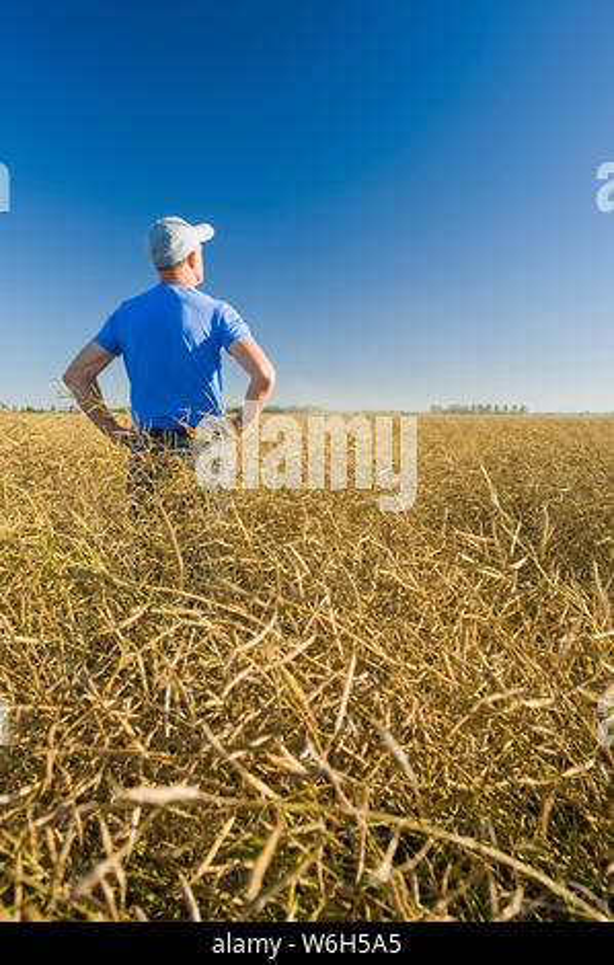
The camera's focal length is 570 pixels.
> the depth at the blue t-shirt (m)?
Approx. 2.14 m.
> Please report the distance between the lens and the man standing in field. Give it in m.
Approx. 2.14 m.
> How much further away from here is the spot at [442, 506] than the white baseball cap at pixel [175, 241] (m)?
Approx. 0.77 m.
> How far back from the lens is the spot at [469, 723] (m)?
Approx. 1.00 m.
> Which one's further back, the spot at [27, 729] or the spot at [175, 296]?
The spot at [175, 296].
